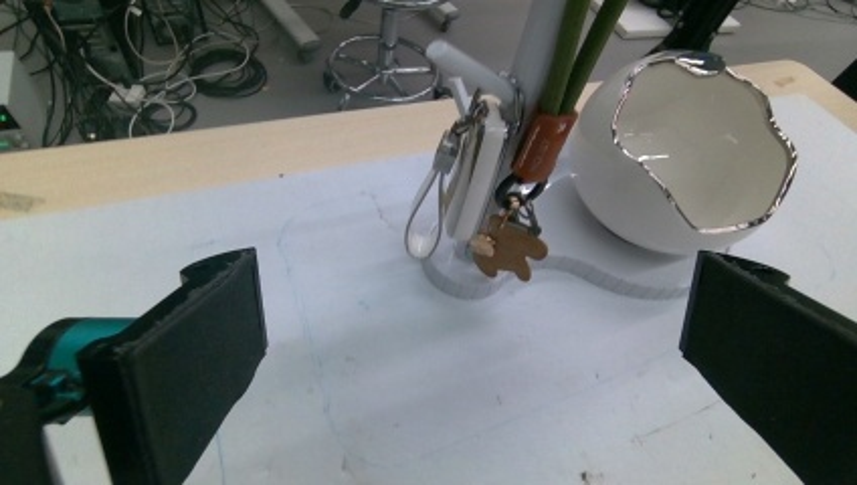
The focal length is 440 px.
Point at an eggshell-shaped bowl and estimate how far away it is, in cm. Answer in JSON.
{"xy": [686, 156], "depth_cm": 32.1}
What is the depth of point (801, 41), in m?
2.18
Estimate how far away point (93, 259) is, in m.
0.26
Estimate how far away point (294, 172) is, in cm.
31.9
